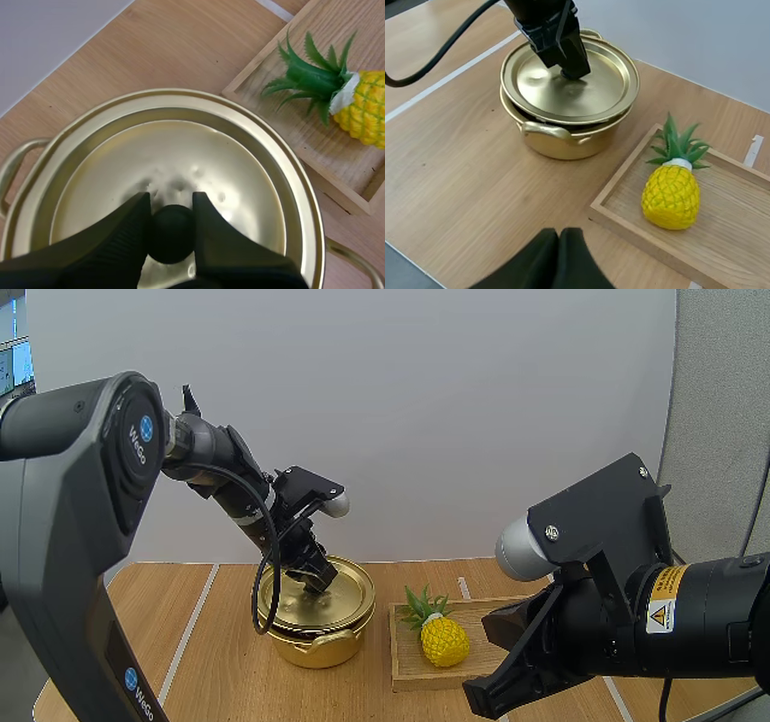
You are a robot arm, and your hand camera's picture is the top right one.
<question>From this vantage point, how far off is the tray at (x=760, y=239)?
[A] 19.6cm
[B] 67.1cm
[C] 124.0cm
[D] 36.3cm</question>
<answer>[D]</answer>
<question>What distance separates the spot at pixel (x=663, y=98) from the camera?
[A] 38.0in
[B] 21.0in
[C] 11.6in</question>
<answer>[B]</answer>
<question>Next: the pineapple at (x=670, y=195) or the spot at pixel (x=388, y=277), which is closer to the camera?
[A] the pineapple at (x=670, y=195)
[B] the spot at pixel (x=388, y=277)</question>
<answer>[A]</answer>
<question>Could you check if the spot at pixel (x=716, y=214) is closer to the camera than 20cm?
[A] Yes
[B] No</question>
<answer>[B]</answer>
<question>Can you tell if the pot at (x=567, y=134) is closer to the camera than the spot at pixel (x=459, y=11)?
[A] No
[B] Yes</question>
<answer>[B]</answer>
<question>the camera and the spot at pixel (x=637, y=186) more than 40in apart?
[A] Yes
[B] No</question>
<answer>[B]</answer>
